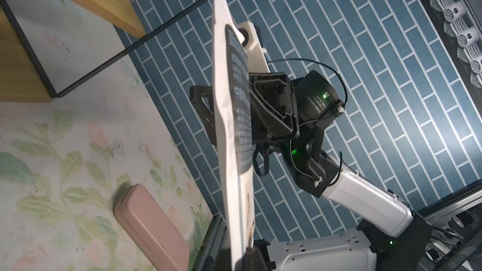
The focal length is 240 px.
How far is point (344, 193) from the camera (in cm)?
38.5
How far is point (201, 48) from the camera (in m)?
0.754
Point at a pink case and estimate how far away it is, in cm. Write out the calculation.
Position in the image: (142, 217)
Endpoints: (139, 246), (171, 220)
Apparent span = √((171 − 139)² + (246 − 220)²) = 41 px
Actual span ≈ 6.6 cm
Distance = focal length × actual span / apparent span = 240 × 6.6 / 41 = 38.6 cm
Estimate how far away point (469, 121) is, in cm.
70.9
